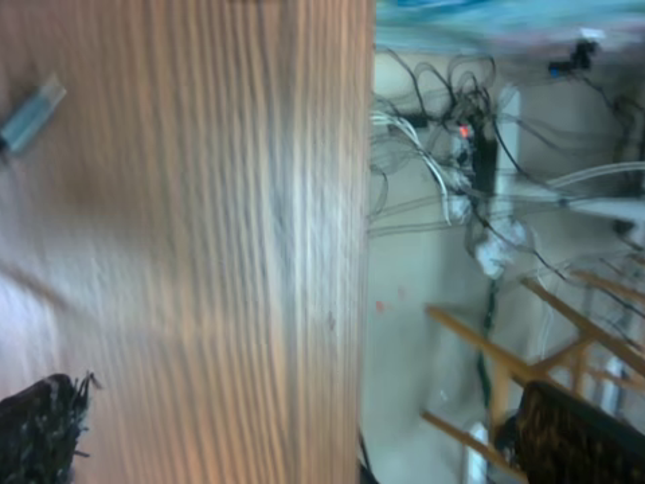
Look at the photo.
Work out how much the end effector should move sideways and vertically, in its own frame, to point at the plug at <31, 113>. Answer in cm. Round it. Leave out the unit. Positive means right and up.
(-10, 5)
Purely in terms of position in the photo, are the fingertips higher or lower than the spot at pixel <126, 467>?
higher
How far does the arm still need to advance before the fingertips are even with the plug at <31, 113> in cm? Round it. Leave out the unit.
9
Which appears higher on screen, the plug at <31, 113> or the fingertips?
the plug at <31, 113>
